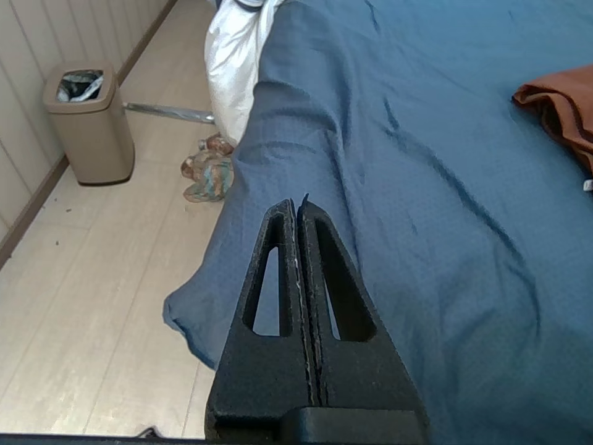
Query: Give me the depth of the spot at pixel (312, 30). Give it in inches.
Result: 25.7 in.
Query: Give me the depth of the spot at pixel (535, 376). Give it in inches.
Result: 15.4 in.
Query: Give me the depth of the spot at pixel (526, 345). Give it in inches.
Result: 15.6 in.
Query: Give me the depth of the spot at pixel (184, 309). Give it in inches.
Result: 17.2 in.
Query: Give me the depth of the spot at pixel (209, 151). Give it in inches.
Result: 47.8 in.
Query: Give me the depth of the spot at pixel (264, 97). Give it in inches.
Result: 22.4 in.
